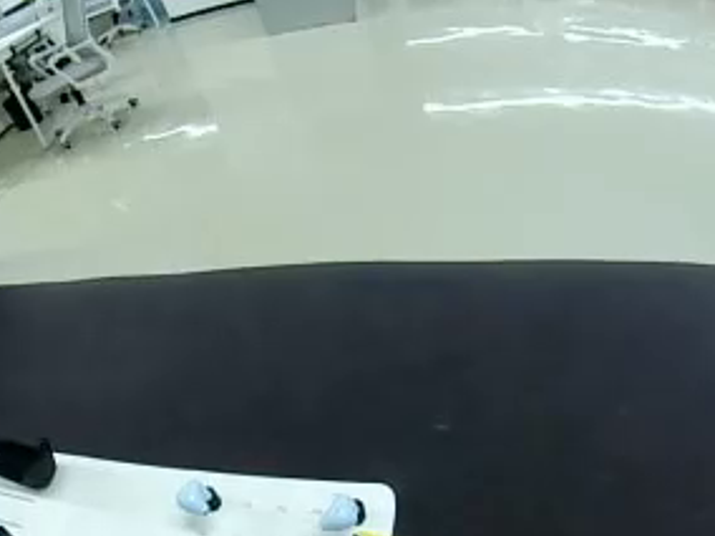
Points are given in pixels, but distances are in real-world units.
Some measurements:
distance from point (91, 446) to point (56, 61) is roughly 344cm
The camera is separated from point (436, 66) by 277cm.
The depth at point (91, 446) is 30cm.
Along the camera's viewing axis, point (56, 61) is 290cm out.
